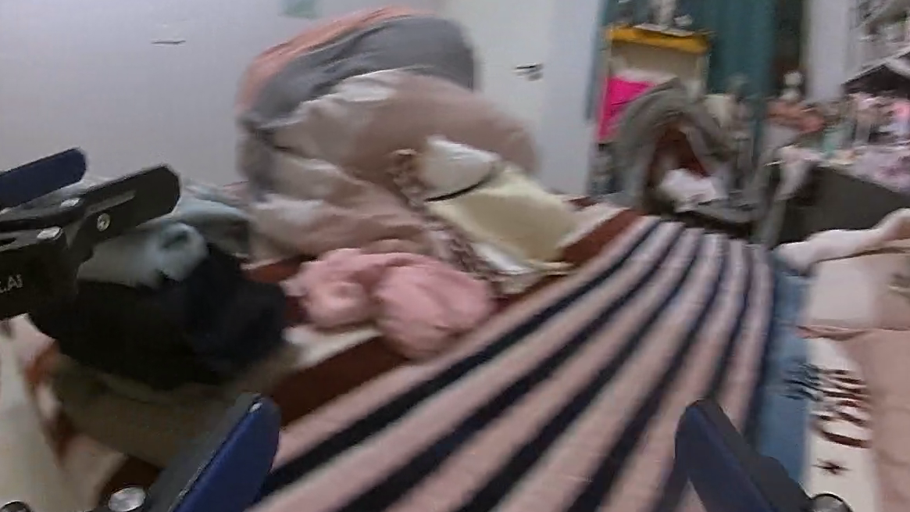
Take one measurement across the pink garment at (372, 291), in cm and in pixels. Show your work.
Actual size ≈ 25.3 cm
Opposite edges: (301, 267), (475, 326)
Size in the image = √((475 − 301)² + (326 − 267)²) = 184 px
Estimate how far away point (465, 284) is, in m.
0.667
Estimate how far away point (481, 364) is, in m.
0.577
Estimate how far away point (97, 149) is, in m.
1.619
